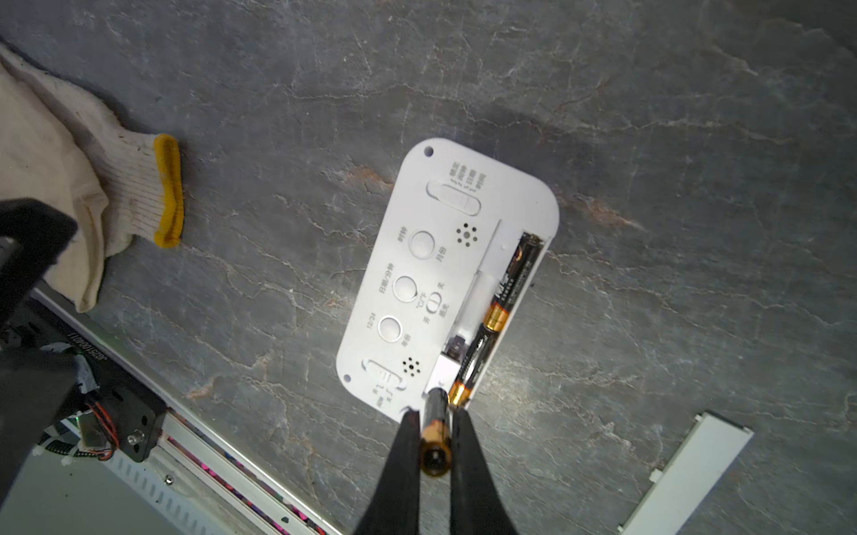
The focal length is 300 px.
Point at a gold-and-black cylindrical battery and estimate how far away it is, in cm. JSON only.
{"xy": [435, 452], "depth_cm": 8.3}
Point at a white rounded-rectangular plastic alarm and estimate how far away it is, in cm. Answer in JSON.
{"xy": [471, 216], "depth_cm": 13.5}
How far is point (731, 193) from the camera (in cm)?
14.9
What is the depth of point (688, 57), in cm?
14.5
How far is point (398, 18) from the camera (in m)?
0.172
